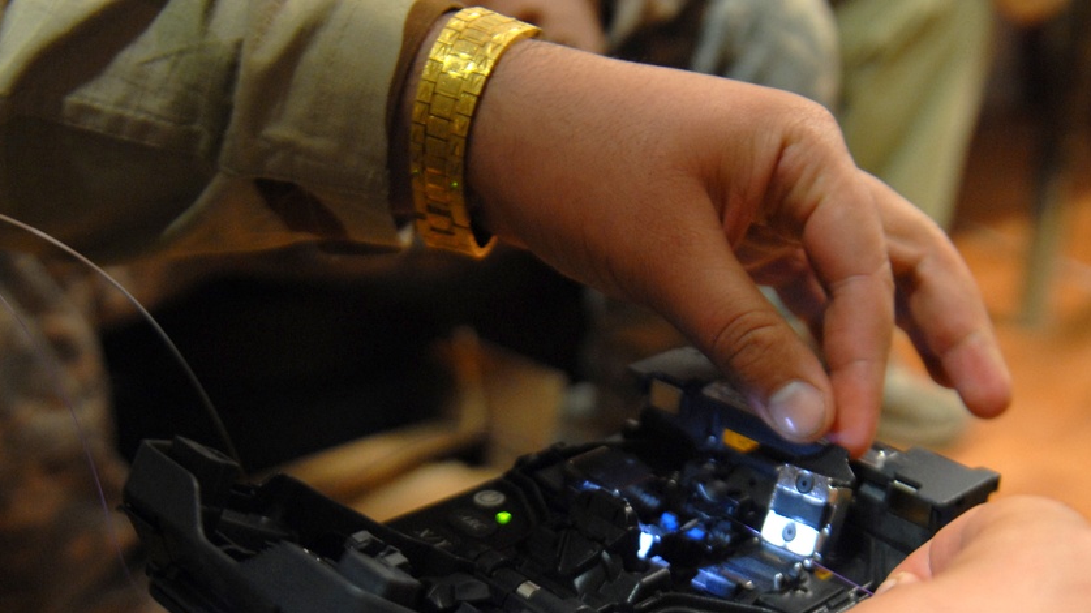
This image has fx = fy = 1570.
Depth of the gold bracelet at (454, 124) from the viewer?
Roughly 396 millimetres.

